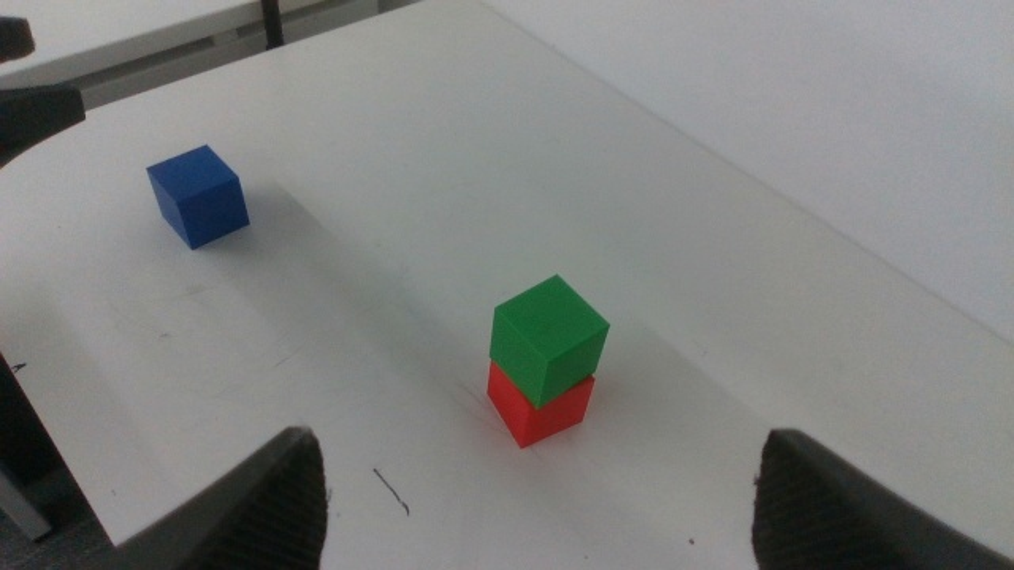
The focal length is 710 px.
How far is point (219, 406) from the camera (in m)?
0.47
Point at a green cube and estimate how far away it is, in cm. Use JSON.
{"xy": [550, 330], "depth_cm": 41.8}
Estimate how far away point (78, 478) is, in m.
0.43
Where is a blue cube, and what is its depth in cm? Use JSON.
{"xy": [198, 192], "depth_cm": 53.8}
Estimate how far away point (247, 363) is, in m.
0.50
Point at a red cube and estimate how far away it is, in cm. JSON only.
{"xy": [533, 425], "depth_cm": 46.0}
